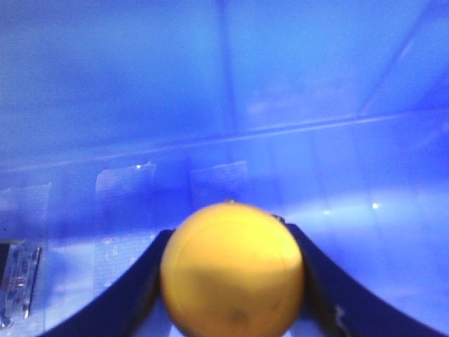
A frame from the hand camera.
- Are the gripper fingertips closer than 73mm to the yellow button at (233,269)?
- Yes
